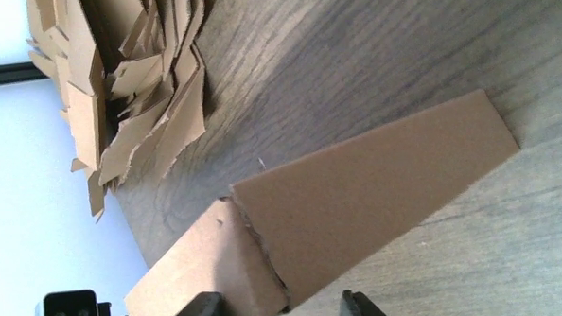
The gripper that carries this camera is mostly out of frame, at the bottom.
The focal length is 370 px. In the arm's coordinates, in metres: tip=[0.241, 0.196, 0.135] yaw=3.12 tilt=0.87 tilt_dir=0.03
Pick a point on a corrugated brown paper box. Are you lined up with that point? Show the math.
Corrugated brown paper box: pixel (297, 223)
Going straight down, the gripper lands at: (281, 313)
Gap right in the picture ≈ -0.003 m
Gap up in the picture ≈ 0.024 m
Picture right, in the arm's axes = (cos(yaw), sin(yaw)) = (cos(3.12), sin(3.12)) = (-1.000, 0.022)
Picture up, in the arm's axes = (-sin(yaw), cos(yaw)) = (-0.022, -1.000)
Move = gap right × picture right + gap up × picture up = -0.003 × (-1.000, 0.022) + 0.024 × (-0.022, -1.000) = (0.002, -0.024) m
Goal = tip + move = (0.241, 0.196) + (0.002, -0.024) = (0.243, 0.172) m
Distance to move = √(0.002² + (-0.024)²) = 0.024 m
Lined up (within 0.02 m)? 0.024 ≥ 0.02, so no
